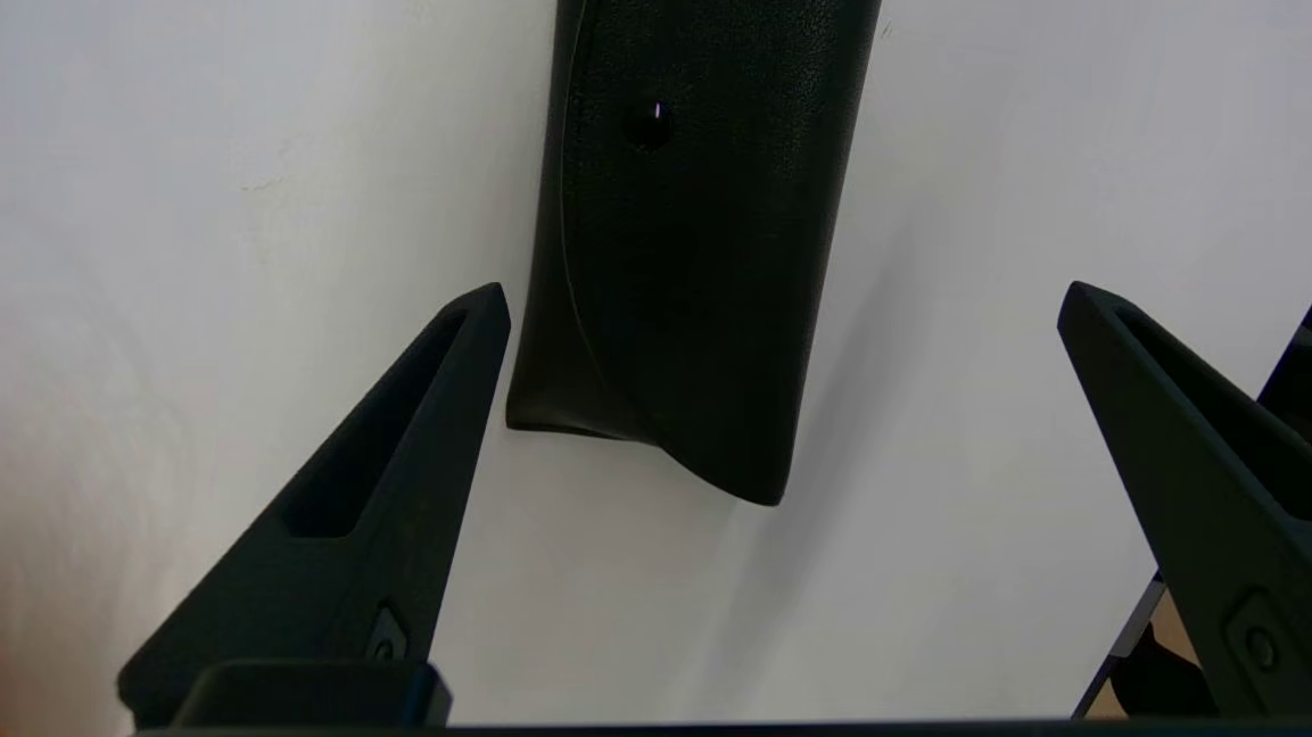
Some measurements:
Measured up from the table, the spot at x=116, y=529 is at 0.0 cm.
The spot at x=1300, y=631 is 14.6 cm above the table.
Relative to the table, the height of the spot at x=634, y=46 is 3.9 cm.
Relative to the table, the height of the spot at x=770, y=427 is 3.9 cm.
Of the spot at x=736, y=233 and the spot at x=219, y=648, the spot at x=736, y=233 is lower.
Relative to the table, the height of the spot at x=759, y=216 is 4.0 cm.
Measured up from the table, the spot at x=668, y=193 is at 3.8 cm.
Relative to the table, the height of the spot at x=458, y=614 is 0.0 cm.
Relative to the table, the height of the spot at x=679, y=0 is 4.0 cm.
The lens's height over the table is 18.9 cm.
